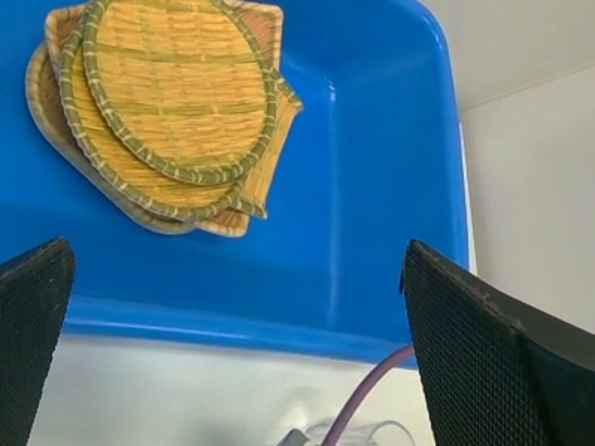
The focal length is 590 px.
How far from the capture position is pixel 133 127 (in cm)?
41.4

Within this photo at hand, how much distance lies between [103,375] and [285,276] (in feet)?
0.700

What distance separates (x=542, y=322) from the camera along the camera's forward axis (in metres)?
0.098

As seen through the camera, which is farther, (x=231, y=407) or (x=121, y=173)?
(x=231, y=407)

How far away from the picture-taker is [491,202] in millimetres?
908

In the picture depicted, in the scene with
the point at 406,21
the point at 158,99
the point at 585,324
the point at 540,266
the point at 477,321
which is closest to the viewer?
the point at 477,321

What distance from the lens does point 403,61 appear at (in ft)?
2.141

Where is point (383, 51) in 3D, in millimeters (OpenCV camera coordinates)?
(97, -193, 656)

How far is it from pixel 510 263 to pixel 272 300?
0.441 metres

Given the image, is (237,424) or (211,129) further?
(237,424)

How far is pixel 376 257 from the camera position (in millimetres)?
629

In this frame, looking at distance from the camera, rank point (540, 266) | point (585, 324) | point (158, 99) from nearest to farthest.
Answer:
point (158, 99)
point (585, 324)
point (540, 266)

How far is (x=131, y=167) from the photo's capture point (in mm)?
410

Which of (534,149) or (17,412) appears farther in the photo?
(534,149)

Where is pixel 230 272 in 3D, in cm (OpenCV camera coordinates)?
(-6.4, 4.6, 55.1)

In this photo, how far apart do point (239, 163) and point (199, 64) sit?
0.297 ft

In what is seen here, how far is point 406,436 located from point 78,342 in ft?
1.011

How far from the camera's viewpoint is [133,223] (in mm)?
485

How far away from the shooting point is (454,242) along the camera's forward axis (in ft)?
1.894

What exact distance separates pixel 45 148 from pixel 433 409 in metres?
0.399

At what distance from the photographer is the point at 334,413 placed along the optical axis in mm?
622

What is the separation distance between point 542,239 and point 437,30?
36.7 cm

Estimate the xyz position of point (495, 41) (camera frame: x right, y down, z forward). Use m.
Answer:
(0.251, -0.231, 0.745)
